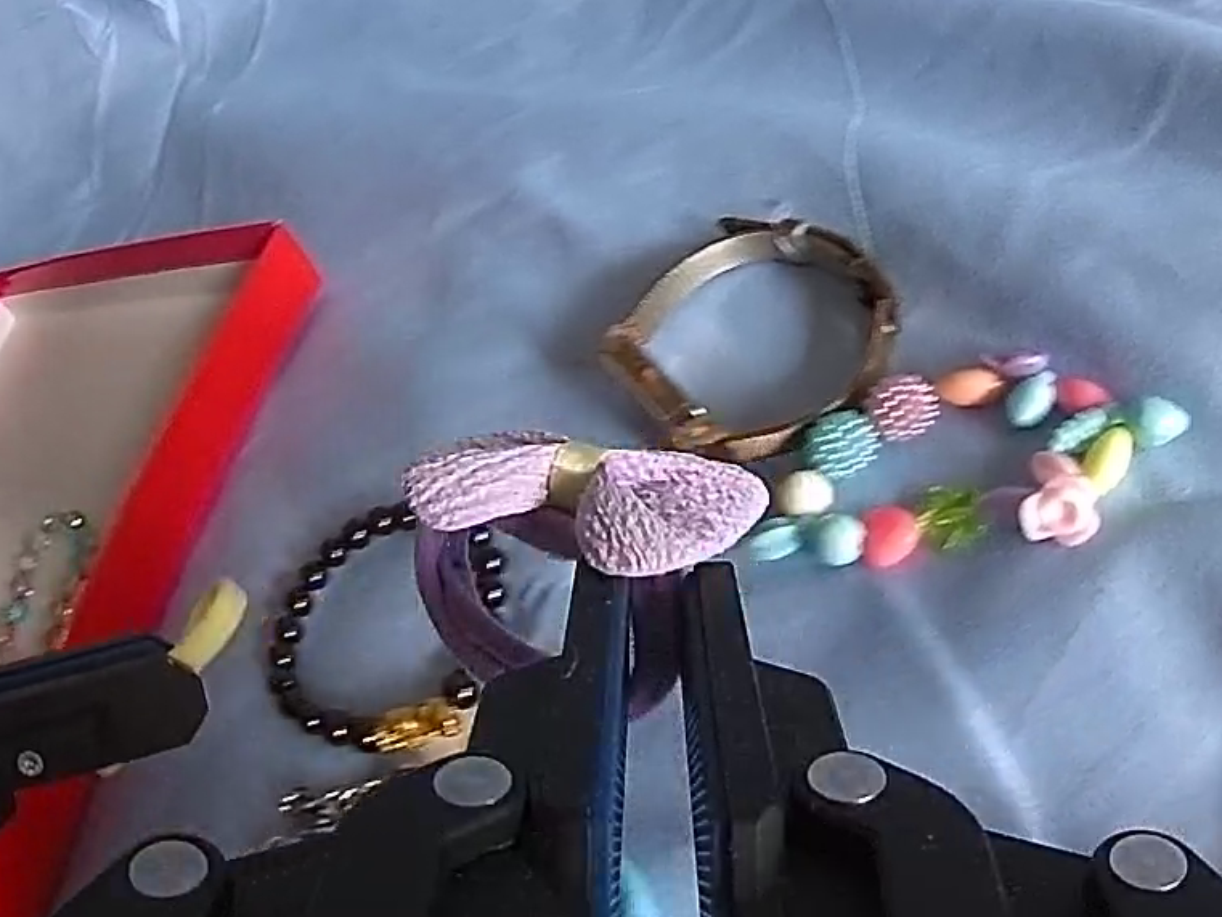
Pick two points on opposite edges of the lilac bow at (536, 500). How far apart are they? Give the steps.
Physical span ≈ 4.9 cm
Edge pixels: (405, 483), (751, 528)
Apparent span = sqrt((751 - 405)^2 + (528 - 483)^2) = 349 px
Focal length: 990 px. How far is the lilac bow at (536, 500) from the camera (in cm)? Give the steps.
Depth = focal length * physical span / apparent span = 990 * 4.9 / 349 = 13.9 cm
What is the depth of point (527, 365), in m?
0.246
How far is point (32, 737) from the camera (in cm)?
14.3
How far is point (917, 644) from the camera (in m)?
0.158
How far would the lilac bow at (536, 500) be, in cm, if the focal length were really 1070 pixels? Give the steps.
Depth = focal length * physical span / apparent span = 1070 * 4.9 / 349 = 15.0 cm
